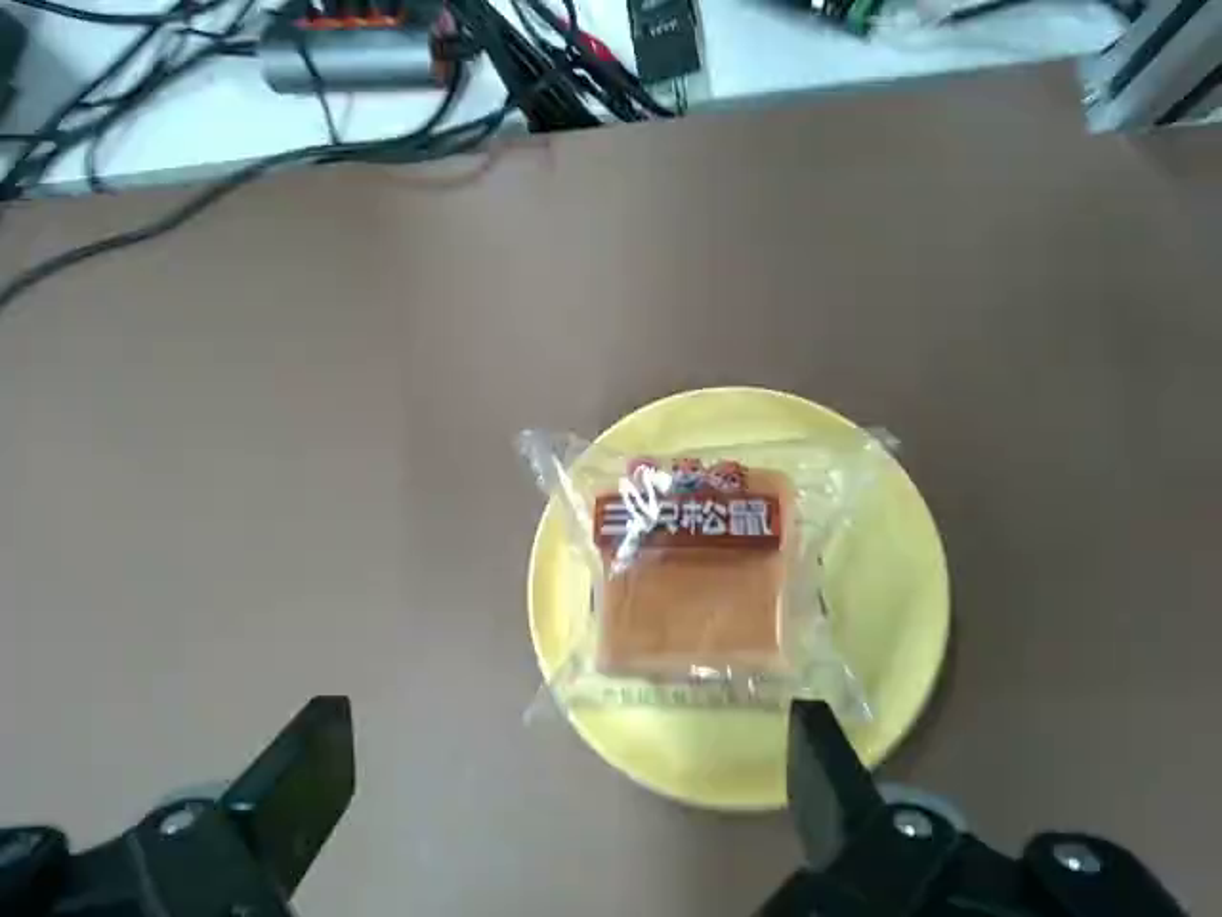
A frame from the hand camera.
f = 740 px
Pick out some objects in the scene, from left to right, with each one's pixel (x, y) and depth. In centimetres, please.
- black power adapter: [667, 39], 38.2 cm
- packaged bread: [705, 564], 25.2 cm
- yellow plate: [886, 587], 33.7 cm

